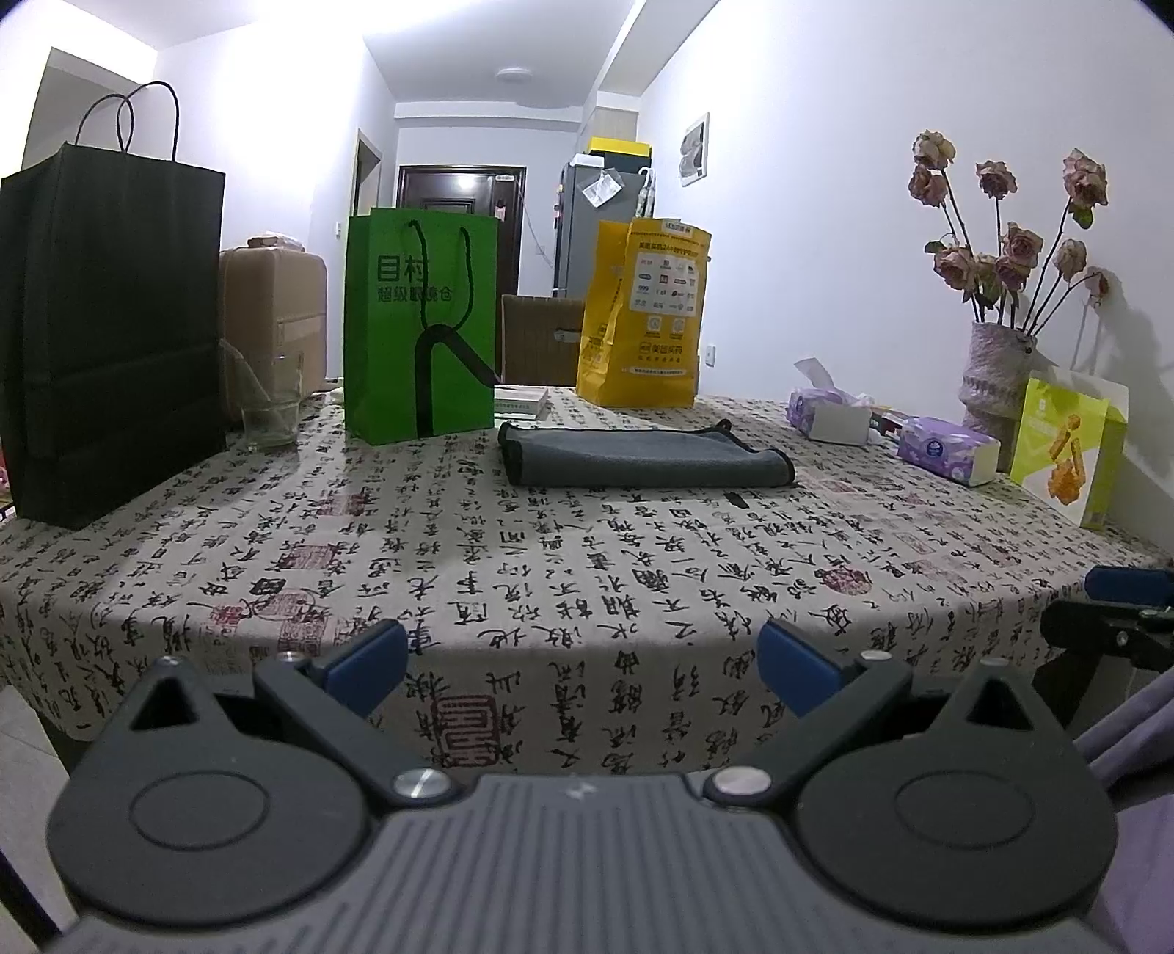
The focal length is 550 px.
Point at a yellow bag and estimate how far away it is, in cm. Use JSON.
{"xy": [642, 316], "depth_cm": 80.0}
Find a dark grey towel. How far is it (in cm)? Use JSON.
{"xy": [540, 455], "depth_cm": 48.2}
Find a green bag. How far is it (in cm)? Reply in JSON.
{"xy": [422, 273], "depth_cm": 55.8}
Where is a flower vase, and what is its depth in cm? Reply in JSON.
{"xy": [996, 372], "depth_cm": 67.1}
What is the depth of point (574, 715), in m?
0.280
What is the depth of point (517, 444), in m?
0.493
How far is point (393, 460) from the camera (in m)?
0.532
